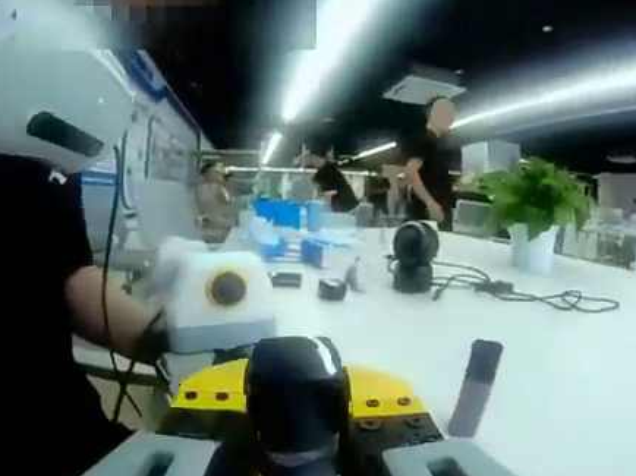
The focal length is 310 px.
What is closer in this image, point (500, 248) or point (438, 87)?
point (500, 248)

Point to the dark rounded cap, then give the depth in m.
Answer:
(296, 406), 0.085 m

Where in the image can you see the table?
[619,399]

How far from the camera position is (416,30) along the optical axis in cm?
240.3

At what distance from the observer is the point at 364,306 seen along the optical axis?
51.1 centimetres

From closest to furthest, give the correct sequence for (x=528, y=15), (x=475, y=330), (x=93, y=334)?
(x=93, y=334), (x=475, y=330), (x=528, y=15)

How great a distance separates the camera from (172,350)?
17.4 centimetres

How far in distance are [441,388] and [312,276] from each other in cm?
46.4

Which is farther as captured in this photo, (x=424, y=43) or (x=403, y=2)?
(x=424, y=43)

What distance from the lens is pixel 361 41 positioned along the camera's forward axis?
2774mm

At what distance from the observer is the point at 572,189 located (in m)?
0.59

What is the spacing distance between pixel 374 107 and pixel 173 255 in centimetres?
503.6

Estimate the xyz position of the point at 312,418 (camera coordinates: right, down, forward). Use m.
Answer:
(-0.001, 0.057, 0.086)

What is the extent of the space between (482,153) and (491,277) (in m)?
4.20

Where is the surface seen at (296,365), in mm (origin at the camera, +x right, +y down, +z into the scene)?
(-6, 39, 88)

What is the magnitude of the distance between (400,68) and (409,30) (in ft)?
2.74

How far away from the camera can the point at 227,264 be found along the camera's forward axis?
0.19 metres

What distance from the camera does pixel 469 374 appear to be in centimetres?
18.9

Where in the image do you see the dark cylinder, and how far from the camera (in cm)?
(475, 387), 18.6 cm

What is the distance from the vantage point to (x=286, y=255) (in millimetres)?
893

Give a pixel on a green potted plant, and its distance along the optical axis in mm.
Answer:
(534, 208), 649 mm
